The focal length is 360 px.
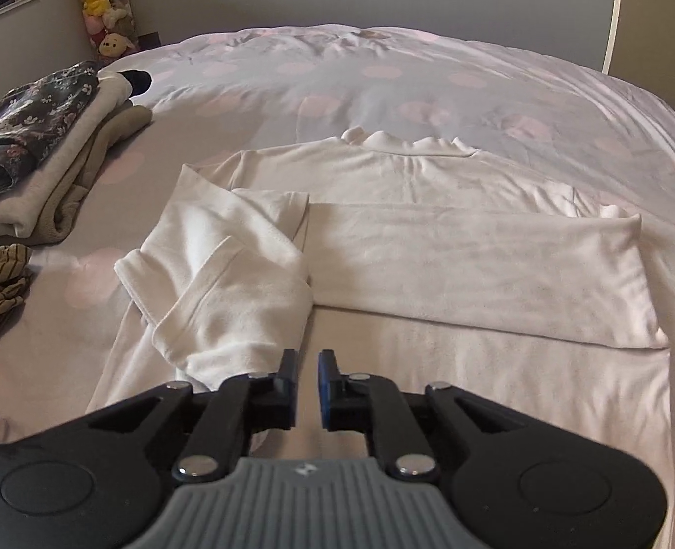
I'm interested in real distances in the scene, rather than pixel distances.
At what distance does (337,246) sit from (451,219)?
0.105m

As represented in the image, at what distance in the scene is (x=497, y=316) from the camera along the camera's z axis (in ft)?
0.825

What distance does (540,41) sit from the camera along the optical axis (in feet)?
4.073

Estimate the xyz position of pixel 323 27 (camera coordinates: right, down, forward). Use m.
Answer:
(-0.023, -0.651, 0.827)

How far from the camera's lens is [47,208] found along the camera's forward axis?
31.1 cm

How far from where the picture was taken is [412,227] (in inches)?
12.19

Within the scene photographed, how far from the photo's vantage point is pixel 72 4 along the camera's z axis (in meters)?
1.168

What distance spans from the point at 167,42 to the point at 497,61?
1.786 metres

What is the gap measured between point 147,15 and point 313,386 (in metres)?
2.177

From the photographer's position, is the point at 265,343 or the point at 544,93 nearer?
the point at 265,343

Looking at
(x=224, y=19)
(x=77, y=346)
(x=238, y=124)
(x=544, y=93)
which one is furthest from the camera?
(x=224, y=19)

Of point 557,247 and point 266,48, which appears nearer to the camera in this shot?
point 557,247

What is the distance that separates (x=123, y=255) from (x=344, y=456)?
26.3cm

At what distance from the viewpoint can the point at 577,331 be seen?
238mm

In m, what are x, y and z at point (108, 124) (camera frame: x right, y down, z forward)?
(-0.303, -0.203, 0.400)

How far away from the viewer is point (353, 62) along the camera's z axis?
61.8cm

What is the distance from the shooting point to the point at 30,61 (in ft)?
3.532
